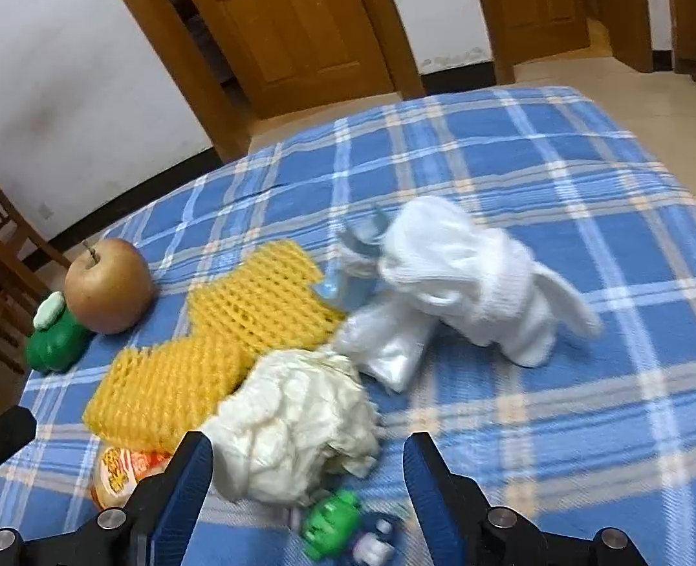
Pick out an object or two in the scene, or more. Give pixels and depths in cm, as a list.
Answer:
- white plastic bag [391, 340]: 15.9 cm
- crumpled white paper ball [295, 425]: 11.9 cm
- small green toy [343, 528]: 11.7 cm

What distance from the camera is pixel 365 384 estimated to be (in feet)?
0.569

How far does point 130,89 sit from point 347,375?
73.80 inches

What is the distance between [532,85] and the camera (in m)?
1.523

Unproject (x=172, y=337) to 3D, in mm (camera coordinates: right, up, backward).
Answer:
(-113, -33, -239)

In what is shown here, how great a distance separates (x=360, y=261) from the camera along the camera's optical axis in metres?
0.144

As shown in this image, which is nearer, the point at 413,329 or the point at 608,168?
the point at 413,329

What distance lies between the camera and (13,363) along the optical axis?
1.321 m

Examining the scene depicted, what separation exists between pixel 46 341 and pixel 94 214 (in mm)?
2061

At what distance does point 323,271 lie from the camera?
233 mm

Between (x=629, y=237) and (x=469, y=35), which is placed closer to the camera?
(x=629, y=237)

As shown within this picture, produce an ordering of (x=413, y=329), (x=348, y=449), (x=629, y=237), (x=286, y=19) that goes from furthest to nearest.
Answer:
1. (x=286, y=19)
2. (x=629, y=237)
3. (x=413, y=329)
4. (x=348, y=449)

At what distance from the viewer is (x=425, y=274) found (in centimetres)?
12.3

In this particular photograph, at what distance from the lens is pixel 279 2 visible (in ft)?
5.065

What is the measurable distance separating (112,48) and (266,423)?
73.58 inches

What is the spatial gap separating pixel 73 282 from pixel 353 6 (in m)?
1.805

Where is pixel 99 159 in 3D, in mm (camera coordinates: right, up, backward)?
(-1221, 669, -1674)

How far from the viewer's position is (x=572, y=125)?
0.862 feet
